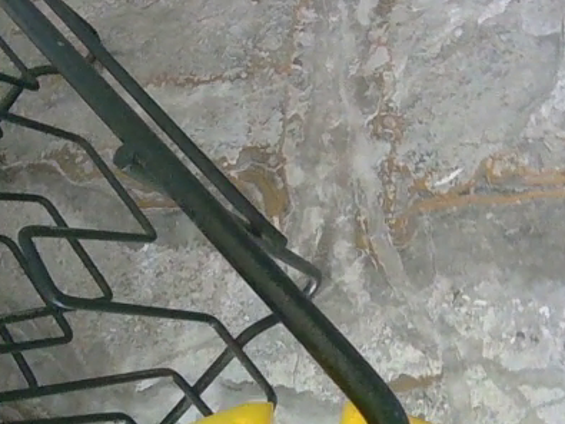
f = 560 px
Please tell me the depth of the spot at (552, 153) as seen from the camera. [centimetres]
Close to 17.0 centimetres.
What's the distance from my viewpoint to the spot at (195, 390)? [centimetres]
That's 21.2 centimetres.
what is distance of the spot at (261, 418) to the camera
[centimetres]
The camera is 8.5 centimetres from the spot at (261, 418).
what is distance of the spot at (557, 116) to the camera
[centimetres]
Somewhere near 17.1 centimetres.
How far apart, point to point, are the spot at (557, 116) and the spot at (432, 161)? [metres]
I'd say 0.040 metres.
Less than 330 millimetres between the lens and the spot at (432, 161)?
Yep.
